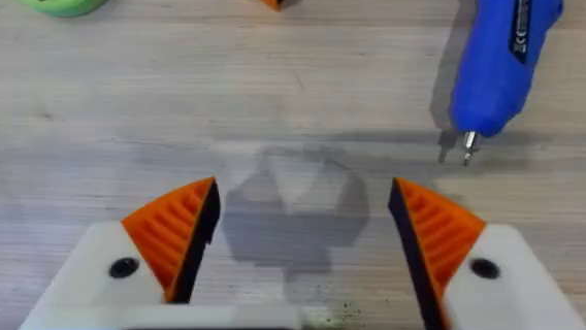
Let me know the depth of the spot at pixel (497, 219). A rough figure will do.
Estimated at 29 cm.
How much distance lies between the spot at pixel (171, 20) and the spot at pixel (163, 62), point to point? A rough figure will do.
About 3 cm apart.
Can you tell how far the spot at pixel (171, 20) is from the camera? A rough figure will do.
30 cm.
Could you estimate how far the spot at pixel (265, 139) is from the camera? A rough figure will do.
I'd estimate 30 cm.
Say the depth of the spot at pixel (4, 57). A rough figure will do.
Somewhere near 30 cm.
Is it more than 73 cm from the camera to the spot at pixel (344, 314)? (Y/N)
N
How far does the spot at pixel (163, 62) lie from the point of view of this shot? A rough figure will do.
About 30 cm from the camera.
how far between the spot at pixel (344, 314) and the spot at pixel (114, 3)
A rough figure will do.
Close to 31 cm.
